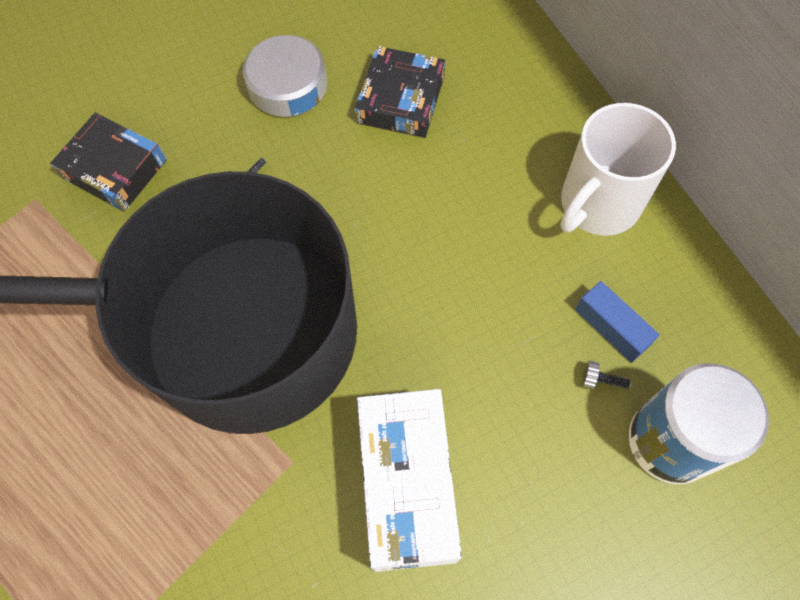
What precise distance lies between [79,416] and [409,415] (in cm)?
30.4

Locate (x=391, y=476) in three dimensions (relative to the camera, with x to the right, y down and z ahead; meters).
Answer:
(-0.006, 0.134, 0.555)

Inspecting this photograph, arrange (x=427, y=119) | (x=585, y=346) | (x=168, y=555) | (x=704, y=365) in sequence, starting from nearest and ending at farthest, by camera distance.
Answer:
(x=704, y=365) < (x=168, y=555) < (x=585, y=346) < (x=427, y=119)

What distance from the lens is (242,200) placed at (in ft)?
2.13

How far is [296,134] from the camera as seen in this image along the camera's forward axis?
30.11 inches

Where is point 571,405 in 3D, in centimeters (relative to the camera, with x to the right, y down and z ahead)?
(15.2, 9.3, 64.8)

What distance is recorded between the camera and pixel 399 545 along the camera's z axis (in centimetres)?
53.5

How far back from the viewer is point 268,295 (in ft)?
2.26

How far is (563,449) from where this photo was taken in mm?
633

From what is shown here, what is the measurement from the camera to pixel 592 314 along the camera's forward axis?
65.9 cm

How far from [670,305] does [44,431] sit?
57.9 cm

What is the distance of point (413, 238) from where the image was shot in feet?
2.35

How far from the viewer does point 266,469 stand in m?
0.63

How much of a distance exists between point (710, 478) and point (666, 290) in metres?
0.17

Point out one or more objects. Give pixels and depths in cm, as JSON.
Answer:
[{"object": "can", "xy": [285, 75], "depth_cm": 75.1}, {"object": "box", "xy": [400, 91], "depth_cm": 75.0}]

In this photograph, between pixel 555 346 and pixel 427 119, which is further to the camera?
pixel 427 119

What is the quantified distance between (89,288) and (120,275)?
39 mm

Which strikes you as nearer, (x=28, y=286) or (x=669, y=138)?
(x=28, y=286)
